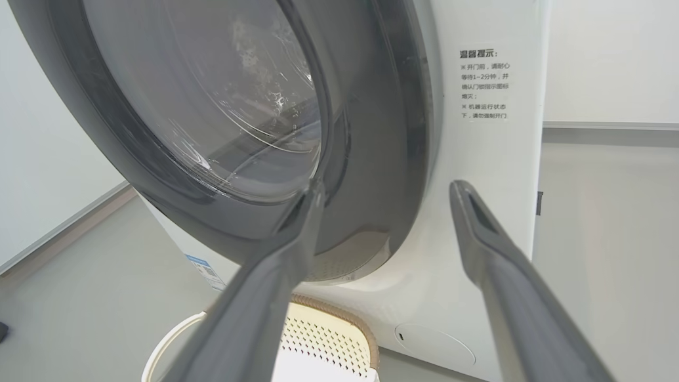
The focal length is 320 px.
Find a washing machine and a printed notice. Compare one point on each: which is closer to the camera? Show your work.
Washing machine: at (204, 75), depth ≈ 35.8 cm
Printed notice: at (483, 63), depth ≈ 18.7 cm
Compare the depths: 18.7 < 35.8
Closer: printed notice
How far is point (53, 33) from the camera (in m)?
0.31
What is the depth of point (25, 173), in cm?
83.3
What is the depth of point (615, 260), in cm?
53.5
